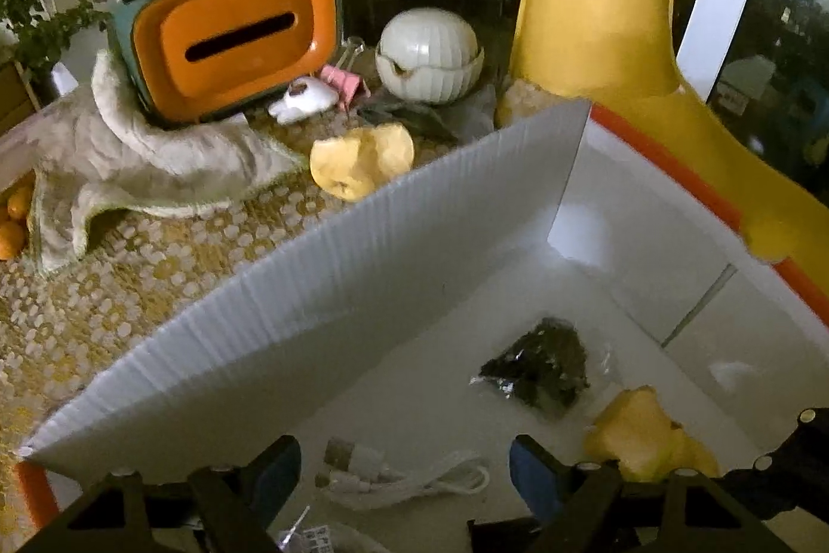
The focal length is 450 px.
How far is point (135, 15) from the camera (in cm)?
22.2
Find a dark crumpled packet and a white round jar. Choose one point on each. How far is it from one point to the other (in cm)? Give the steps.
Dark crumpled packet: at (542, 366), depth ~ 20.2 cm
White round jar: at (429, 55), depth ~ 30.0 cm
Difference across the image ~ 23.7 cm
Depth difference = 30.0 - 20.2 = 9.8 cm
Distance = sqrt(difference across the image**2 + depth difference**2) = sqrt(23.7**2 + 9.8**2) = 25.6 cm
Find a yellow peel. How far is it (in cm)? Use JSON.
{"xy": [360, 160], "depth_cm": 25.8}
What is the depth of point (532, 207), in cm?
22.2
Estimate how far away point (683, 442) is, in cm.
16.3
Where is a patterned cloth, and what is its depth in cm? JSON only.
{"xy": [112, 309], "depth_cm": 25.0}
